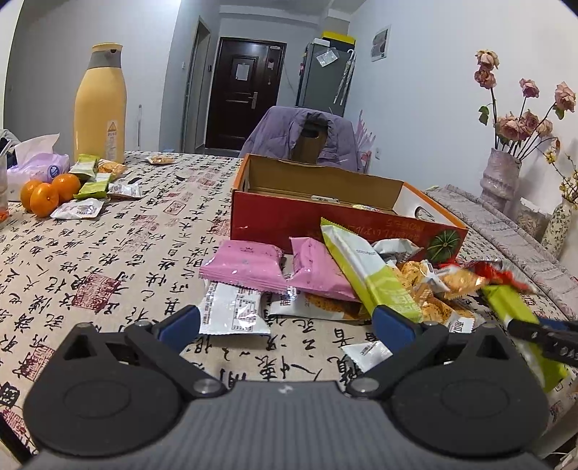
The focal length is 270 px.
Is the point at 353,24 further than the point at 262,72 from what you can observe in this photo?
No

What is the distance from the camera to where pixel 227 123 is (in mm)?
4392

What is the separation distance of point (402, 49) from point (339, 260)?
2.097m

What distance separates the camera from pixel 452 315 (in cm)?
21.6

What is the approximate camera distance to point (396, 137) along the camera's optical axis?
1686 mm

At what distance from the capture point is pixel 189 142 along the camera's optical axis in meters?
3.723

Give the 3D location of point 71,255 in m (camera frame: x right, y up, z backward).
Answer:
(-0.244, -0.016, -0.234)

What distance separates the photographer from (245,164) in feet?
1.293

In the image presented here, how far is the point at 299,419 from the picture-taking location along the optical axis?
0.047 meters

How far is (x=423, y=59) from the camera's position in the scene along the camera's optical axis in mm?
1275

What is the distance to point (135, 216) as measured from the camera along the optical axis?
341 mm

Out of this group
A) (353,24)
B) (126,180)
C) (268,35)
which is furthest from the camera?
(268,35)

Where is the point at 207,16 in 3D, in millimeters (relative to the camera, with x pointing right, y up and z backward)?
(-1124, 3158, -2690)

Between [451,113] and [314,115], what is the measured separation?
720 millimetres

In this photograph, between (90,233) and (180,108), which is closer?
(90,233)

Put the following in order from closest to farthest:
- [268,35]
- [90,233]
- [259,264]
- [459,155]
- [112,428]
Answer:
[112,428] → [259,264] → [90,233] → [459,155] → [268,35]

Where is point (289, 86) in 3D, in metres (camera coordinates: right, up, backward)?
(0.049, 2.710, -4.208)

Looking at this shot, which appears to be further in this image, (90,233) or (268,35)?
(268,35)

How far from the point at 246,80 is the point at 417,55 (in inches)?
138.53

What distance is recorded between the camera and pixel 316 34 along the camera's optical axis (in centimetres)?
352.3

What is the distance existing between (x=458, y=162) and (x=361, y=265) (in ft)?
3.922

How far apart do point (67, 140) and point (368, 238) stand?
11.366 ft

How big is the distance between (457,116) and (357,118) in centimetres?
155.8
